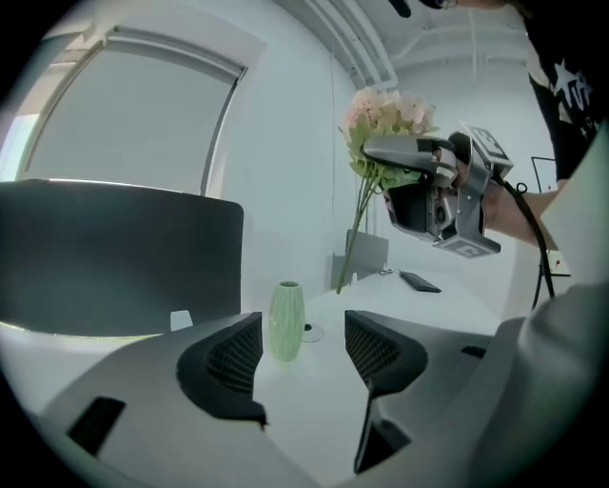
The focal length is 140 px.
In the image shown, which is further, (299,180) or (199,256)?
(299,180)

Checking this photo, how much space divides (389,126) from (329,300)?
0.464 meters

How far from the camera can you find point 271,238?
0.423m

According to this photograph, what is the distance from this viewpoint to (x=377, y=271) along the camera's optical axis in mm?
932

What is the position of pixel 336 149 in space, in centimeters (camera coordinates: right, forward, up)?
(17.1, 70.8, 53.0)

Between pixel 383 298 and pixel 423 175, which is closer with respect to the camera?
pixel 423 175

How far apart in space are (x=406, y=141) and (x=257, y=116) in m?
0.444

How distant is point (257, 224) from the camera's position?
38.3cm

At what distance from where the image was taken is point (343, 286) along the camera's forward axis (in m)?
0.608

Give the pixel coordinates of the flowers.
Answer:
(386, 114)

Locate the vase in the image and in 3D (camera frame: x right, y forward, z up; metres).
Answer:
(284, 322), at (-0.029, 0.184, -0.109)

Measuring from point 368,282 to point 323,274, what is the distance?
249 millimetres

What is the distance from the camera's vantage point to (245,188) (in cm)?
34.5

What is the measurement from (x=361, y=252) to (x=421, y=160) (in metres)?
0.592

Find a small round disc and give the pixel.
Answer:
(307, 332)

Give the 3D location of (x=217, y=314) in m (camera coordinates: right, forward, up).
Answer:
(-0.164, 0.227, -0.130)

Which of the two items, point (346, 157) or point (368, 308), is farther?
point (346, 157)

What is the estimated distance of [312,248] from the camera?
58.5cm

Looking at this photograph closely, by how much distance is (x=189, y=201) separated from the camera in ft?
0.612

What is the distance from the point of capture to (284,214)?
0.456 m
